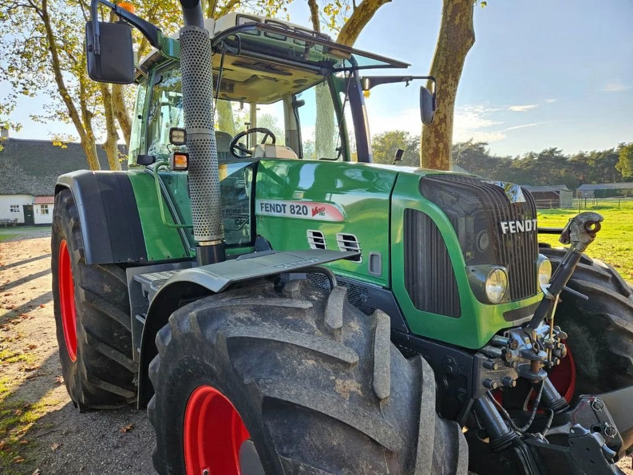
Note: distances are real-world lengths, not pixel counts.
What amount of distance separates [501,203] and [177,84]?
88.9 inches

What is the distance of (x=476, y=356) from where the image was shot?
170 centimetres

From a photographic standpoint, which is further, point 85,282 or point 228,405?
point 85,282

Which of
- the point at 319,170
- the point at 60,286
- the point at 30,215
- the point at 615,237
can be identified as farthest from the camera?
the point at 30,215

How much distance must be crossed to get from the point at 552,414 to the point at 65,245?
11.3 ft

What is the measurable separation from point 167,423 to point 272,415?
2.49ft

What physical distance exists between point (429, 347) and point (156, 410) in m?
1.17

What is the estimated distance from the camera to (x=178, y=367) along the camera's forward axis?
1.59 metres

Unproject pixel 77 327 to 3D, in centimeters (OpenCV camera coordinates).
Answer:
(-161, 61, 286)

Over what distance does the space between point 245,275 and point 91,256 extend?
1.65 m

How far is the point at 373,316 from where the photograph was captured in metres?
1.54

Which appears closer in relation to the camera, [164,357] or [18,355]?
[164,357]

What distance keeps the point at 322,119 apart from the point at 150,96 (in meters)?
1.30

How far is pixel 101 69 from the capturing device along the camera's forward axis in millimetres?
1966

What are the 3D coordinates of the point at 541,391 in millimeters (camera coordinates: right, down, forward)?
(990, 680, 1872)

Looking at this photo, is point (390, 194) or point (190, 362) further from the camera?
point (390, 194)

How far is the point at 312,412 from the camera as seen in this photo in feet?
3.89

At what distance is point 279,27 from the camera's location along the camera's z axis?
2285 millimetres

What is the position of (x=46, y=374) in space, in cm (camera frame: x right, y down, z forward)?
(-256, 130, 402)

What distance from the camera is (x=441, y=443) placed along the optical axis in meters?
1.29

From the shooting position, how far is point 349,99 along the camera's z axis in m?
3.05

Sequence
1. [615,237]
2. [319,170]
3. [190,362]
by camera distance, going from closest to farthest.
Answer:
1. [190,362]
2. [319,170]
3. [615,237]

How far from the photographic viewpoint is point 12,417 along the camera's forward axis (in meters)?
3.20
